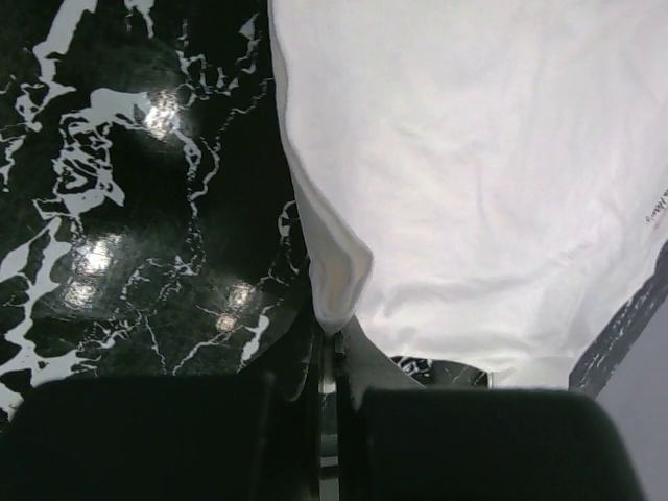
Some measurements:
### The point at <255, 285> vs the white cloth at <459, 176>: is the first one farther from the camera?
no

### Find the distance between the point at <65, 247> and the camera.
approx. 6.0in

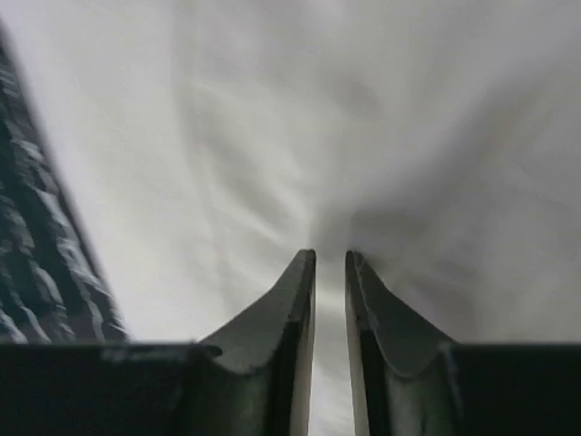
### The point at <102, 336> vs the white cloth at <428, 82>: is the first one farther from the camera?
yes

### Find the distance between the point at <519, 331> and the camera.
approx. 5.3in

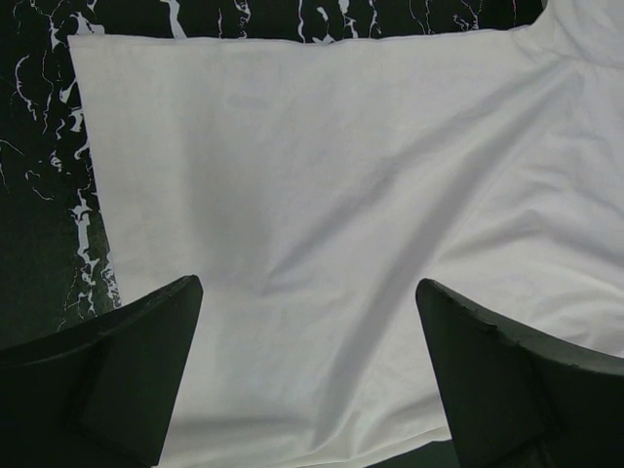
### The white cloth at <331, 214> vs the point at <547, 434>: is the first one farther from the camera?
yes

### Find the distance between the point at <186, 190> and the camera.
approx. 10.8in

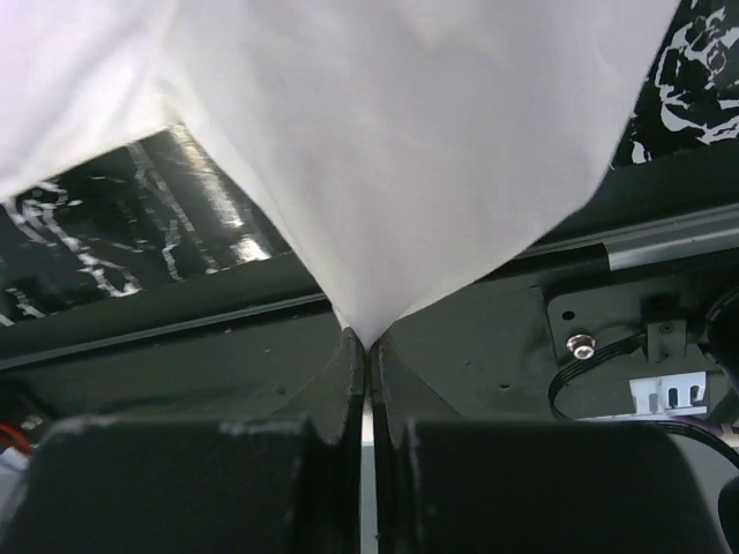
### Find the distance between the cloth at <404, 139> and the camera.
approx. 7.3in

